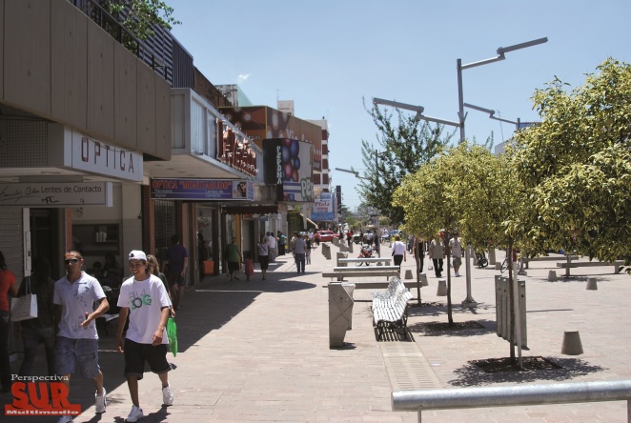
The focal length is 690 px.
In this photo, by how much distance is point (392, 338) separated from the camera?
1175cm

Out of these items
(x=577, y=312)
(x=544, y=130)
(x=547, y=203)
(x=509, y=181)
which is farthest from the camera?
(x=577, y=312)

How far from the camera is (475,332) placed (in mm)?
12320

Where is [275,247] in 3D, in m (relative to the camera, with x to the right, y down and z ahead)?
(-2.41, 2.18, 42.12)

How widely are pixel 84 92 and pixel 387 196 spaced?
16.6 m

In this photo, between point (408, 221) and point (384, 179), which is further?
point (384, 179)

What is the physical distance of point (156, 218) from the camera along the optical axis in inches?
741

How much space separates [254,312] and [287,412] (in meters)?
8.89

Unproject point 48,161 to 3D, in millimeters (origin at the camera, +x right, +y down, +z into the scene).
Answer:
(-3080, -576, 7965)

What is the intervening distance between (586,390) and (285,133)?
133 ft

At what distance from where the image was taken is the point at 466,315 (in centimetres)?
1469

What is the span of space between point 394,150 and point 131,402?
1603 cm

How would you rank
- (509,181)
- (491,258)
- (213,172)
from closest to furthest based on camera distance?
(509,181)
(213,172)
(491,258)

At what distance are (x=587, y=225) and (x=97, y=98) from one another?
6063 millimetres

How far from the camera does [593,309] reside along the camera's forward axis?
582 inches

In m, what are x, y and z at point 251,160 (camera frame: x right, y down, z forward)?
(-1.99, -1.57, 21.34)

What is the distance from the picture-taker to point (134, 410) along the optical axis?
6.60 metres

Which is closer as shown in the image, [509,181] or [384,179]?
[509,181]

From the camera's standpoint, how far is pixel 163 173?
56.7 feet

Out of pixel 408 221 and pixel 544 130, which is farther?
pixel 408 221

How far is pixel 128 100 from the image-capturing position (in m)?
10.1

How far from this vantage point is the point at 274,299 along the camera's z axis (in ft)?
60.8

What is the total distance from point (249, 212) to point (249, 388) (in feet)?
61.2
